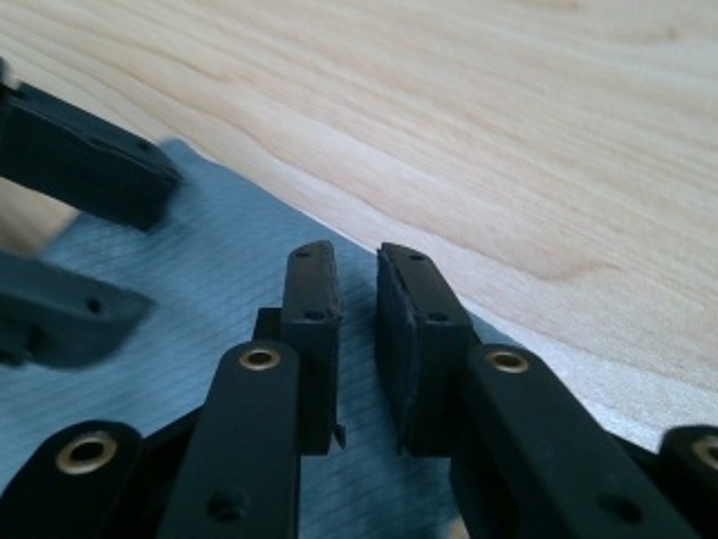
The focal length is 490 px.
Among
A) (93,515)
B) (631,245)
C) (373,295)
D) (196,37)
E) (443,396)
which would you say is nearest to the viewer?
(93,515)

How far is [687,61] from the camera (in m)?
0.165

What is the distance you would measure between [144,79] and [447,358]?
0.161 m

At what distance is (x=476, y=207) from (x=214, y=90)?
101 mm

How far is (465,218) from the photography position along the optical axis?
0.457 feet

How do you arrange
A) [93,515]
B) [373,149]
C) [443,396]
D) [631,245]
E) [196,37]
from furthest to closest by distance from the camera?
1. [196,37]
2. [373,149]
3. [631,245]
4. [443,396]
5. [93,515]

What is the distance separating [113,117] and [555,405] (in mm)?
168

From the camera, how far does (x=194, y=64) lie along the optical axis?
0.178 meters

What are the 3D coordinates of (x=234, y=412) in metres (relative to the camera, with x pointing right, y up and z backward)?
(-0.015, -0.017, -0.058)

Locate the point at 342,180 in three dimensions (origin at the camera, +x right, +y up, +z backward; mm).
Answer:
(-5, 27, -148)

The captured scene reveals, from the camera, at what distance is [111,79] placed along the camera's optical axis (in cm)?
17.6

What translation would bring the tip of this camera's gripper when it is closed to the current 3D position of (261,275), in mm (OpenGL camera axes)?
(-23, 7, -7)

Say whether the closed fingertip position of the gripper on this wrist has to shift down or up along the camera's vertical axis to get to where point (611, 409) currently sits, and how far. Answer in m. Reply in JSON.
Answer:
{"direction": "down", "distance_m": 0.023}

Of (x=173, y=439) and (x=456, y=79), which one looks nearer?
(x=173, y=439)

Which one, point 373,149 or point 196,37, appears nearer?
point 373,149

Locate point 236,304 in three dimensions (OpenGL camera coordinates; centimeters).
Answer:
(-3.0, -0.8, -11.6)

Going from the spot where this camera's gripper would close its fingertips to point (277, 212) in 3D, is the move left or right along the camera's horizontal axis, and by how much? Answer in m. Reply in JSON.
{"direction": "left", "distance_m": 0.022}

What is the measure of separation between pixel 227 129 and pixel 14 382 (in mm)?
99

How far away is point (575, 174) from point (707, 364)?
0.193 ft

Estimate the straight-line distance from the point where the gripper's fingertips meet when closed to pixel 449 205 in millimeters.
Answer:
48

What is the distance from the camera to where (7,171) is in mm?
108

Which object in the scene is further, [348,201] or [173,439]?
[348,201]

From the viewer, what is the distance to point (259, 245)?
12.6 centimetres

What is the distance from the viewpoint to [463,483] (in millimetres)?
74

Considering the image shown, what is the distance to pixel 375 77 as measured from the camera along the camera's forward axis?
169mm

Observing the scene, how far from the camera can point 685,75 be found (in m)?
0.162
